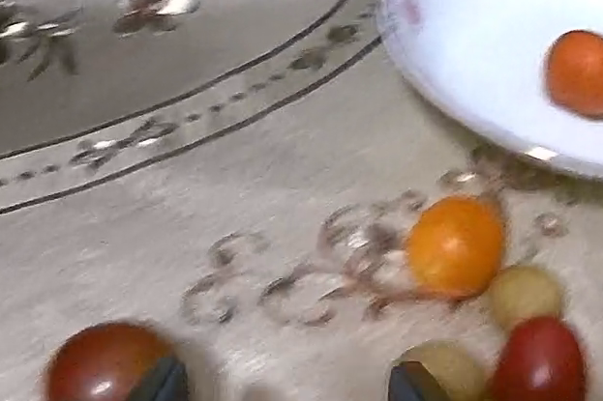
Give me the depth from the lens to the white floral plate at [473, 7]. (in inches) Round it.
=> 13 inches
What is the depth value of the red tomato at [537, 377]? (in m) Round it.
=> 0.18 metres
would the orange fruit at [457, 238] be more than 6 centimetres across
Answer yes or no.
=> no
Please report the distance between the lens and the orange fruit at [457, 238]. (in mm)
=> 215 millimetres
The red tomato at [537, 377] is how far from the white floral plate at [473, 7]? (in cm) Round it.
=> 20 centimetres
